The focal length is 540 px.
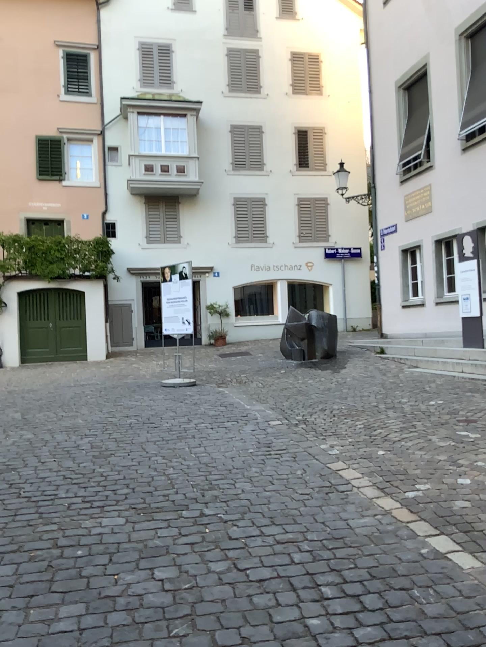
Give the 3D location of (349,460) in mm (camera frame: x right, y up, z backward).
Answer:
(920, -1231, -4598)

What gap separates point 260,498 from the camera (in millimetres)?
3826

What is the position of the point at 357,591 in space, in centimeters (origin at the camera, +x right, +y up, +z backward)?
(55, -132, -257)

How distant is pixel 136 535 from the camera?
3.22 metres

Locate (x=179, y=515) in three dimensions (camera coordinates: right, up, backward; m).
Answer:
(-0.41, -1.31, -3.52)

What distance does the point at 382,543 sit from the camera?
306 cm

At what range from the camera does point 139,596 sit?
2537mm

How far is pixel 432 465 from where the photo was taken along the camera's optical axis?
14.1 feet

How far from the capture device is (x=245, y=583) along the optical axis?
264cm

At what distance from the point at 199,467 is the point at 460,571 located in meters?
2.39

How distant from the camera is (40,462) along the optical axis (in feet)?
16.2

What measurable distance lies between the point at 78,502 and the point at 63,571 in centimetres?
99

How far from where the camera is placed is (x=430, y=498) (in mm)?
3668

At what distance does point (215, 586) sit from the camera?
262cm
